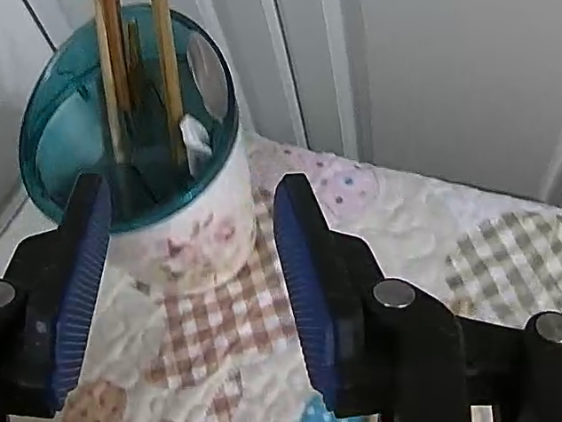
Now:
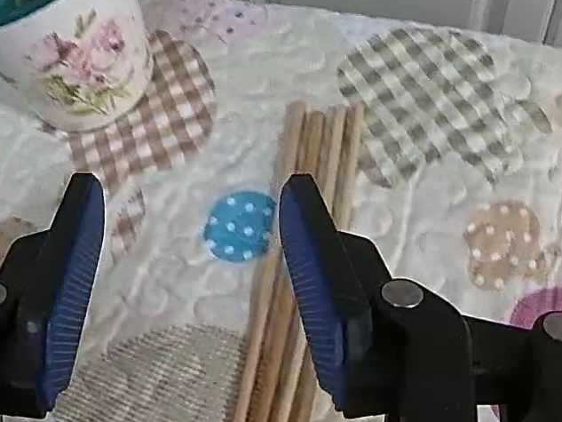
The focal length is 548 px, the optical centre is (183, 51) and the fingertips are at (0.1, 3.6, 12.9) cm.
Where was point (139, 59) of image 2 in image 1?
[246, 235]
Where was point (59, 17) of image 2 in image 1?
[177, 225]
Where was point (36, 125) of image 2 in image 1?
[129, 281]
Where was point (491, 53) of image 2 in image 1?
out of view
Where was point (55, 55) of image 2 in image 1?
[165, 254]
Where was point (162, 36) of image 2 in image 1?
[266, 196]
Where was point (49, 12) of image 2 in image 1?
[167, 223]
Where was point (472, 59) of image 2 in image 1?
out of view
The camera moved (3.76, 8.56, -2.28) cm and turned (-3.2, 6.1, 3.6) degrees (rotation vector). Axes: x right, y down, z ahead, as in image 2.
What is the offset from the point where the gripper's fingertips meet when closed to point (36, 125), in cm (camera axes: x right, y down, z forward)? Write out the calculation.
Same point in image 1: (129, 281)
Lens distortion: too large to triangulate
Depth ≈ 36.8 cm
Right of the camera ≈ -10.2 cm
Down from the camera ≈ 5.1 cm
Offset = (right, down, depth) − fingertips = (-10.2, 5.1, 36.8) − (0.1, 3.6, 12.9) = (-10.3, 1.5, 23.9) cm
Between the fingers? no
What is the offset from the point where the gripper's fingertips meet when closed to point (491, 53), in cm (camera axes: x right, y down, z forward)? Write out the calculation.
Same point in image 1: out of view, so can't triangulate
Depth ≈ 30.0 cm
Right of the camera ≈ 19.0 cm
Down from the camera ≈ 0.1 cm
Offset = (right, down, depth) − fingertips = (19.0, 0.1, 30.0) − (0.1, 3.6, 12.9) = (18.9, -3.5, 17.1) cm
Between the fingers? no
